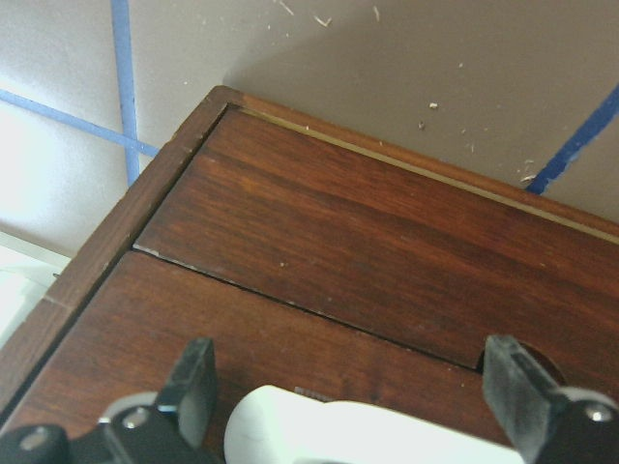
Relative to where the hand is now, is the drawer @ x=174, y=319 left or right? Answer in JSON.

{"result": "left"}

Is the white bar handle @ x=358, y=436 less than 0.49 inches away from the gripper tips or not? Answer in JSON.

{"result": false}

